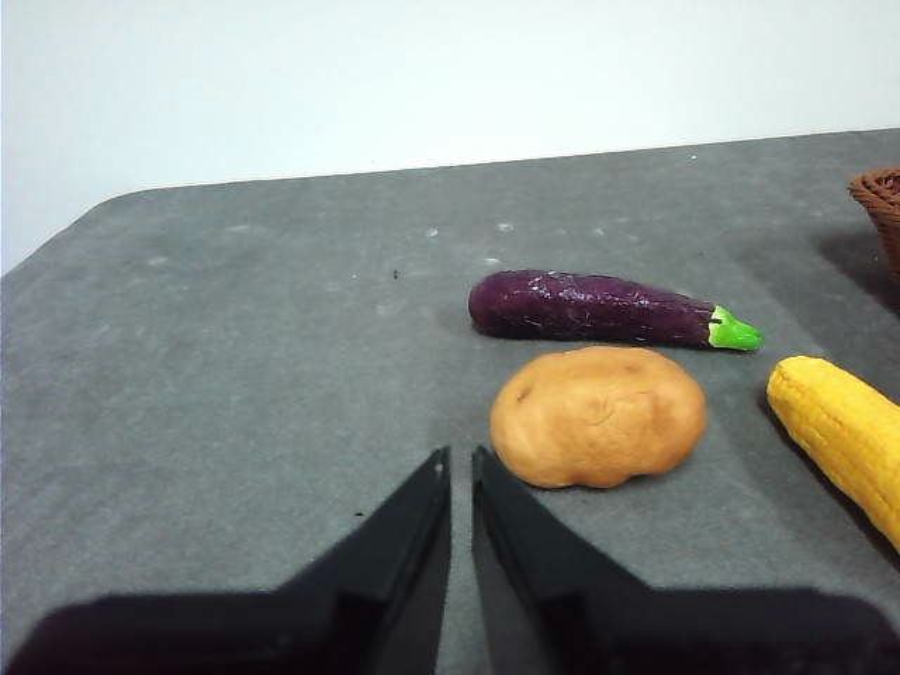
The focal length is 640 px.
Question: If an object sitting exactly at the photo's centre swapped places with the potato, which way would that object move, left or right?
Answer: Right.

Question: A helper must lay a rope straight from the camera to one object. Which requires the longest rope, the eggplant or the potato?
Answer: The eggplant.

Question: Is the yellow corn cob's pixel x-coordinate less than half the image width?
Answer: No.

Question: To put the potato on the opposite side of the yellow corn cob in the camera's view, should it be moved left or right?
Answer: Right.

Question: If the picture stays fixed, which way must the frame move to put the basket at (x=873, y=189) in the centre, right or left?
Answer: Right.

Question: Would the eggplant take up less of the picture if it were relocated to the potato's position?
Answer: No.

